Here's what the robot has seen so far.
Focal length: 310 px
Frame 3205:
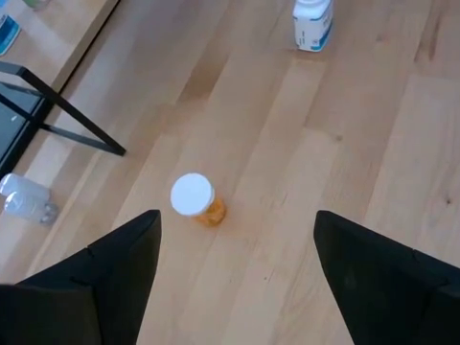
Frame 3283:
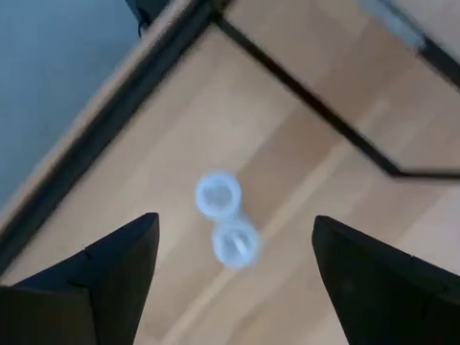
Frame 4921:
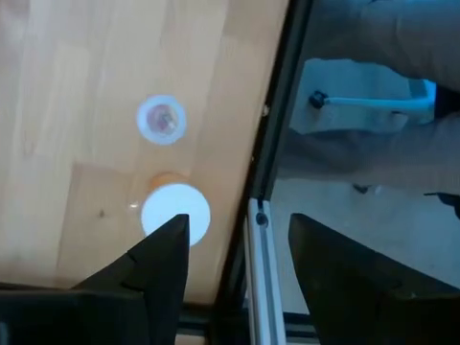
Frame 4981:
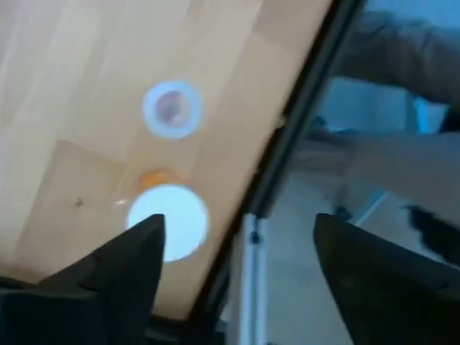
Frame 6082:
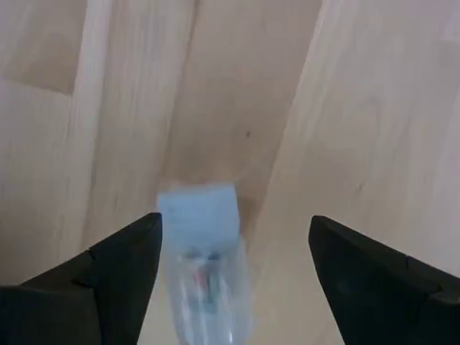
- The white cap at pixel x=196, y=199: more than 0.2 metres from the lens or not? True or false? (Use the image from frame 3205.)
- True
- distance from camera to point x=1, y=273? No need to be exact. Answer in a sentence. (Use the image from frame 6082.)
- It's 0.15 metres away.
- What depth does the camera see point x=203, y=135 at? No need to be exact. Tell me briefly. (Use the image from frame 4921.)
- Looks like 0.26 metres.
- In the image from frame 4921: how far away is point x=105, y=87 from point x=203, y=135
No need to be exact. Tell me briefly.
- About 0.09 metres apart.
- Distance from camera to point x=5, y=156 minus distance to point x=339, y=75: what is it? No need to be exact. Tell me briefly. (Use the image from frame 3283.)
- About 0.76 metres.
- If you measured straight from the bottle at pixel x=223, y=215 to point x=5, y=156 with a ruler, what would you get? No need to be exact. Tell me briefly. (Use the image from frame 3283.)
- Somewhere around 1.14 metres.
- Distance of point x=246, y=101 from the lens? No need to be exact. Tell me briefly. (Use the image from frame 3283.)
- Estimated at 0.26 metres.
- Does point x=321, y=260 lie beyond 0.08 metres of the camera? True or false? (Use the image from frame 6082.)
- True
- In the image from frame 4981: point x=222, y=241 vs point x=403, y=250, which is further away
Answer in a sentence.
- I'd go with point x=222, y=241.
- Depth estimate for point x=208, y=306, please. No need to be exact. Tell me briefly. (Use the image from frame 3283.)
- Looks like 0.27 metres.
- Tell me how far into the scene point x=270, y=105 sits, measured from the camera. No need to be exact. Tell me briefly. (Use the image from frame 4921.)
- 0.28 metres.
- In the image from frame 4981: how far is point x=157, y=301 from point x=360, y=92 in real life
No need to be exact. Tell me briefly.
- 1.12 metres
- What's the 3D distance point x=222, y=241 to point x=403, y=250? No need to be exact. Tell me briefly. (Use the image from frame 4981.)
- 0.19 metres
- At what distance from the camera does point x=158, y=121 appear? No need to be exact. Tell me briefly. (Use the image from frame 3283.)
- 0.26 metres from the camera.
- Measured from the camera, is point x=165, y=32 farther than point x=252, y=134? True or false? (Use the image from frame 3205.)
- True
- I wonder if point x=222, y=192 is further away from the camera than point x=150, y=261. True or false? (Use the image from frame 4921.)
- True
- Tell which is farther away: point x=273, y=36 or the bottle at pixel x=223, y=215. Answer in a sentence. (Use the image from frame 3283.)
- It's point x=273, y=36.
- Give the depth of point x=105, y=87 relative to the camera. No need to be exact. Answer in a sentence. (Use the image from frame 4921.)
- The depth is 0.24 metres.
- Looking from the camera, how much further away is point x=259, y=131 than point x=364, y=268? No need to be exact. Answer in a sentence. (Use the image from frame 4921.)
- Point x=259, y=131 is 0.22 metres farther back.
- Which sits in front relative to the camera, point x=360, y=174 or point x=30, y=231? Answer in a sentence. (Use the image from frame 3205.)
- Point x=360, y=174 is closest.
